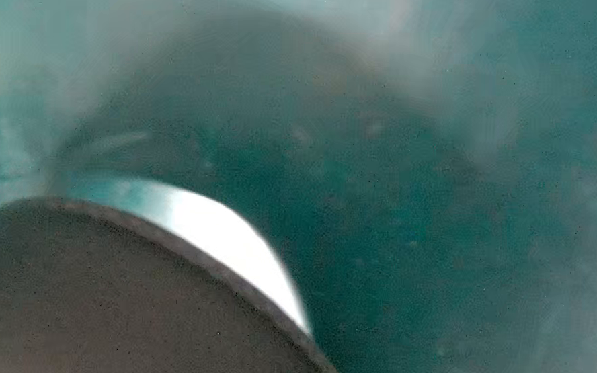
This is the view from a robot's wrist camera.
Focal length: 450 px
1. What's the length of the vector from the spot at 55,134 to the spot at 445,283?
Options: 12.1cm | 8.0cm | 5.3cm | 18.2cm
8.0cm
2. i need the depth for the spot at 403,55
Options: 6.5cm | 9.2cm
6.5cm
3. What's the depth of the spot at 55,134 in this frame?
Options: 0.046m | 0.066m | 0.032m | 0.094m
0.094m
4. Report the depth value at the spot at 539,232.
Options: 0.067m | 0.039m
0.067m
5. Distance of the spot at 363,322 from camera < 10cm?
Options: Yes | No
Yes
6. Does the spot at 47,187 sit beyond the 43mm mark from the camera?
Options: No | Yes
Yes
